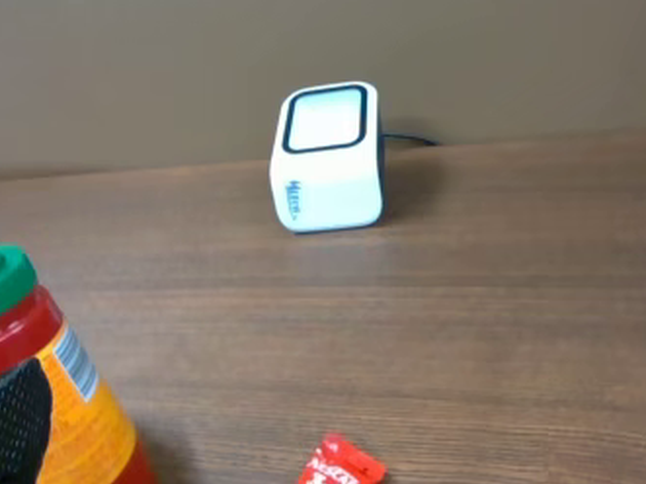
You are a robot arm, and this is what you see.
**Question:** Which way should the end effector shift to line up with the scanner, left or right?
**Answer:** left

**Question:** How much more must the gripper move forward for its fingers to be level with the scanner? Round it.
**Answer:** 39 centimetres

